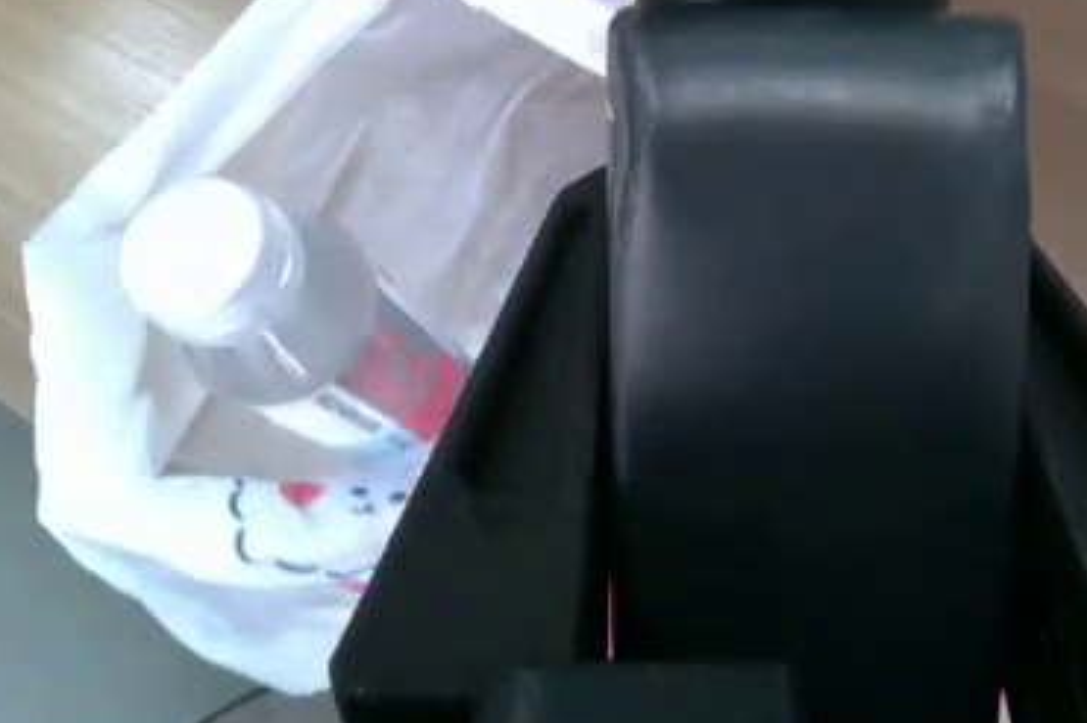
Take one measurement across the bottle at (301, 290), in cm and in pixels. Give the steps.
True span ≈ 5.4 cm
Edge pixels: (249, 404), (332, 225)
Span in the image = √((332 - 249)² + (404 - 225)²) = 197 px
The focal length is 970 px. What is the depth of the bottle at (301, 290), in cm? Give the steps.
Depth = focal length × true span / span in the image = 970 × 5.4 / 197 = 26.6 cm
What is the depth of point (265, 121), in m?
0.44
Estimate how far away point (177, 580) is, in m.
0.36
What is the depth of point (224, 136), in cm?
42.7
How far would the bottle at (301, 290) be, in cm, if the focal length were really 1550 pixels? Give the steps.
Depth = focal length × true span / span in the image = 1550 × 5.4 / 197 = 42.5 cm
